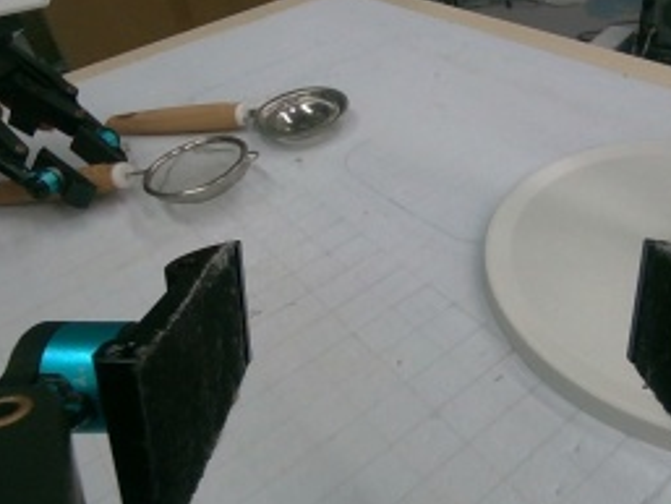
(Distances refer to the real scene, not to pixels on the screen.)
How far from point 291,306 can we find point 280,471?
9.0cm

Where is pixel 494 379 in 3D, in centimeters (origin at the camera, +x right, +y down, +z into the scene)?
(6.8, 5.5, 23.7)

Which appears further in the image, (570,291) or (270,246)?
(270,246)

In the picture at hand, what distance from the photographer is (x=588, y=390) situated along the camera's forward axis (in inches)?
8.38

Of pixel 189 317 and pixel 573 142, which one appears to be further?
pixel 573 142

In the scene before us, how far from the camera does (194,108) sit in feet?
1.471

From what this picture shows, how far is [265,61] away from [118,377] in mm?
528

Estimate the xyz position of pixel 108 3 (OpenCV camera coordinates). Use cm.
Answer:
(-68.7, -75.6, 178.4)

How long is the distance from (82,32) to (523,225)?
6.087 feet

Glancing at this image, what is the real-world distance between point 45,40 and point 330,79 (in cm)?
219.8

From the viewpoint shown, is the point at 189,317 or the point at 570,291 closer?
the point at 189,317

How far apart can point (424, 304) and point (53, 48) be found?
2423 millimetres

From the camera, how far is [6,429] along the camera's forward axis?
0.203 feet

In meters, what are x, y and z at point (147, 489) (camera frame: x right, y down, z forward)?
(-0.023, 0.029, 0.070)

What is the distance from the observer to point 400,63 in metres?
0.501

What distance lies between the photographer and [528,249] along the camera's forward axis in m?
0.277

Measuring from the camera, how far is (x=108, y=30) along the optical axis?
1.820 m

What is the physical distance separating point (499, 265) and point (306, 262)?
10.6cm

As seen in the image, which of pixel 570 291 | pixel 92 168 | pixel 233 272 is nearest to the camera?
pixel 233 272

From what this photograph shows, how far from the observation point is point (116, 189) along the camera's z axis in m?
0.414

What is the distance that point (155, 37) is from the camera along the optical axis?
6.211ft

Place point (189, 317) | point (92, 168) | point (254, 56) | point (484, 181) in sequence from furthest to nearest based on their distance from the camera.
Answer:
point (254, 56) → point (92, 168) → point (484, 181) → point (189, 317)

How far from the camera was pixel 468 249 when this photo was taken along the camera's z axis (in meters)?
0.302
